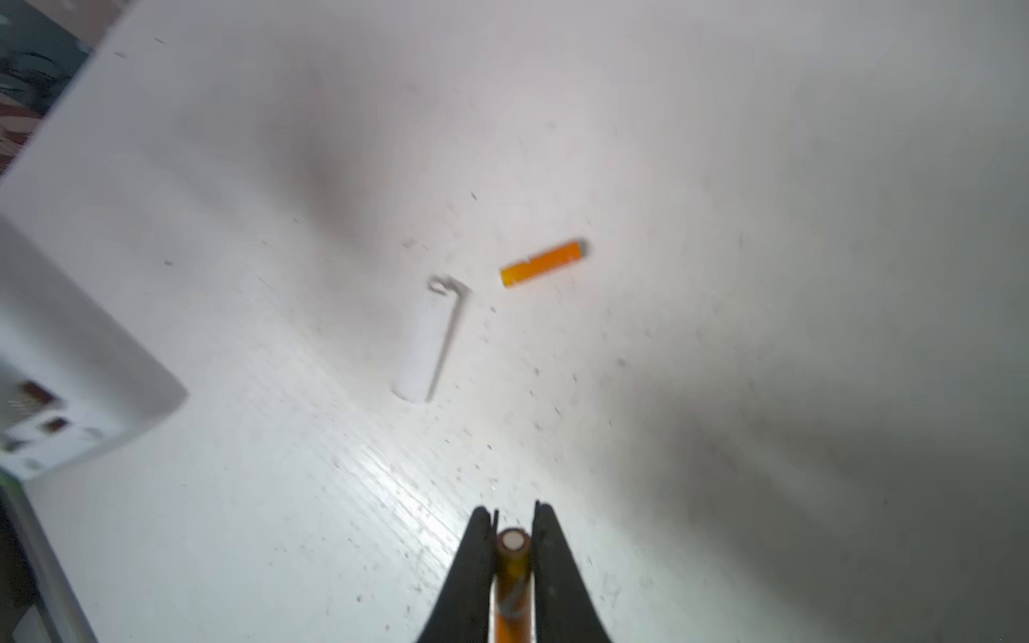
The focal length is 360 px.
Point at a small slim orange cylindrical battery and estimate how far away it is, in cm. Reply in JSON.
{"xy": [563, 255], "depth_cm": 18.4}
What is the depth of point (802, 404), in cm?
15.2
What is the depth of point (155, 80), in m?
0.32
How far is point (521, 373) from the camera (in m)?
0.18
